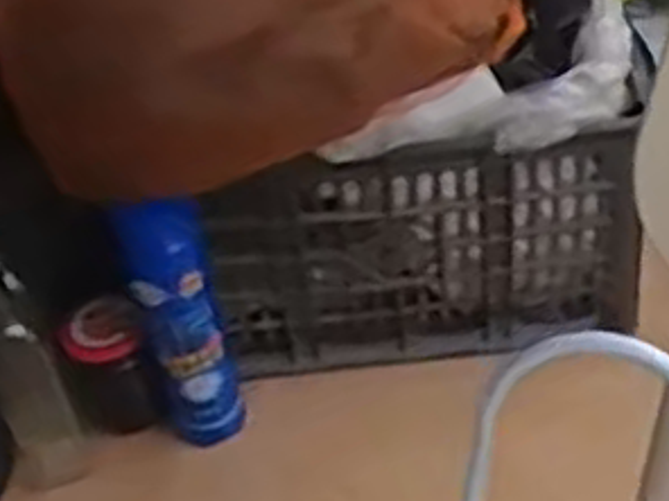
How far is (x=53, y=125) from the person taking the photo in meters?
0.860

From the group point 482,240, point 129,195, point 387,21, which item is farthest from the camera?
point 482,240

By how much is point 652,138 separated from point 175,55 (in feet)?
1.439

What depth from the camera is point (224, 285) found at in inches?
41.98

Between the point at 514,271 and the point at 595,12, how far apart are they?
240 mm

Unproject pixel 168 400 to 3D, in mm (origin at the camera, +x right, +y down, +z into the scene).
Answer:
(-130, 119, 1070)

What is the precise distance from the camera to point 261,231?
1.028 meters

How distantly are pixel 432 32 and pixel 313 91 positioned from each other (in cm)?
9.2

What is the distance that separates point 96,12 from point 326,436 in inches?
16.34

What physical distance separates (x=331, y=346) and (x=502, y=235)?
176mm

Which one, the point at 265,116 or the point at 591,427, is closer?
the point at 265,116

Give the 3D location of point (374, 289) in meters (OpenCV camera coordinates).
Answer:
(0.032, 0.032, 1.080)

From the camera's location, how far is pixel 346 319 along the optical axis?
109.9 centimetres

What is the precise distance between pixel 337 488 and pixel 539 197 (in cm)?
27.7

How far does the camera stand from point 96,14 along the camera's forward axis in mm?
810

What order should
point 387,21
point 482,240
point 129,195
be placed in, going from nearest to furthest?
point 387,21, point 129,195, point 482,240

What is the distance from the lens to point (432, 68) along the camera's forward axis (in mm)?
871

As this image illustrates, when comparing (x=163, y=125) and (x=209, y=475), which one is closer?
(x=163, y=125)

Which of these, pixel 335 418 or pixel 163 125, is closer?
pixel 163 125

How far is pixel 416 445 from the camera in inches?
40.82

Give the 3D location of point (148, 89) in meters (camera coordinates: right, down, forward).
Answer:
(-0.113, -0.099, 0.822)

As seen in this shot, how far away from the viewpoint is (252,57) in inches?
32.26

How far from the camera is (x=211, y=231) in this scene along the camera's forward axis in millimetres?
1023
